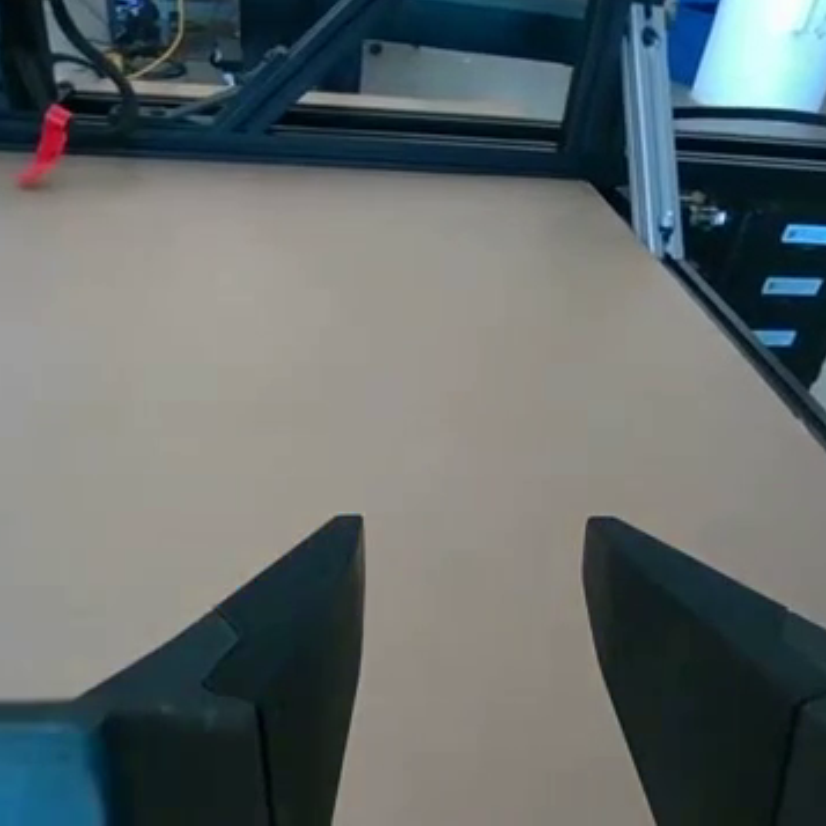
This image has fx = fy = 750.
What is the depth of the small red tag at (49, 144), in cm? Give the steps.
Real size ≈ 4.7 cm
Edges: (32, 186), (65, 107)
Size in pixels = sqrt((65 - 32)^2 + (186 - 107)^2) = 86 px
Depth = focal length * real size / size in pixels = 750 * 4.7 / 86 = 41.0 cm
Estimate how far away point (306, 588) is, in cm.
7.9
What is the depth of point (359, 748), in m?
0.182
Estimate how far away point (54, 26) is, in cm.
45.2
